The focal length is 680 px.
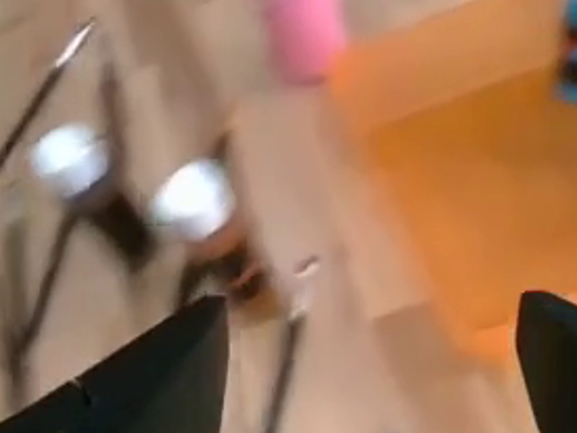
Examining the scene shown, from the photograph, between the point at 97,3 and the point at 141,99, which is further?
the point at 97,3

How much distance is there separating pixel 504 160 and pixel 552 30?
88 millimetres

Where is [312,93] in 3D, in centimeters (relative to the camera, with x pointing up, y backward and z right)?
(8.4, -45.6, 1.7)

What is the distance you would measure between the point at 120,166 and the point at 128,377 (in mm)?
397

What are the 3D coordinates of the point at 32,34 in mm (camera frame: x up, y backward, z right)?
(147, -552, -206)

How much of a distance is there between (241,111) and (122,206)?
5.02 inches

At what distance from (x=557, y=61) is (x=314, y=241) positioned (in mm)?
193

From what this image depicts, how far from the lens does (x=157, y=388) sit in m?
0.073

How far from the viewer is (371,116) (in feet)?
1.376

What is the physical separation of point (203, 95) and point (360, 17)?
12.6 cm

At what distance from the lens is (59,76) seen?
0.518 meters

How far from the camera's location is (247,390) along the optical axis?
0.356 metres

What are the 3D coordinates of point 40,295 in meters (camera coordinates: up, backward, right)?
(-0.047, -0.412, -0.147)

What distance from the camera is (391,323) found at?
1.177 feet

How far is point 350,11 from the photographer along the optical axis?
49.0cm

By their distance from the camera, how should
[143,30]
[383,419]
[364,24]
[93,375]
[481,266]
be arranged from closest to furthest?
[93,375] < [383,419] < [481,266] < [364,24] < [143,30]

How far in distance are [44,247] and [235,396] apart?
0.165 metres

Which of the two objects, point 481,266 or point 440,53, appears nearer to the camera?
point 481,266

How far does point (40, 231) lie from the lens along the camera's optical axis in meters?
0.442

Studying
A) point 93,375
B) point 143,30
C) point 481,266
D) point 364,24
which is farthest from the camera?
point 143,30

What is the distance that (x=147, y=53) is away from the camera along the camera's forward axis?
511mm

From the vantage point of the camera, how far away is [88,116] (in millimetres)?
489

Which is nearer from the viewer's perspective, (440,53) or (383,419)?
(383,419)
